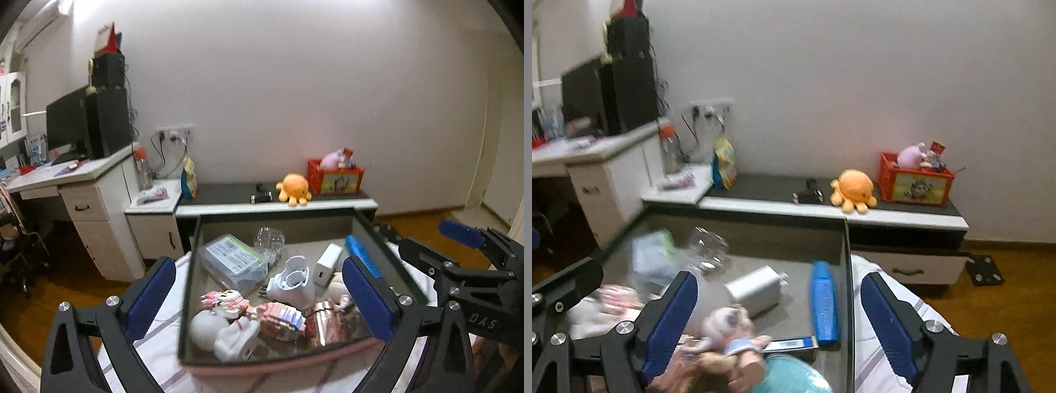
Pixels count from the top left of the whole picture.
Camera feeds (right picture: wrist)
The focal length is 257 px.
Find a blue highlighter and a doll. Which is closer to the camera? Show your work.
Blue highlighter: pixel (824, 303), depth ≈ 23.7 cm
Doll: pixel (733, 336), depth ≈ 16.8 cm
Comparison: 16.8 < 23.7
Closer: doll
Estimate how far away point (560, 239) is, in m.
1.510
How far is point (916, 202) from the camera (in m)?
1.039
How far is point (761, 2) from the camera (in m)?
0.895
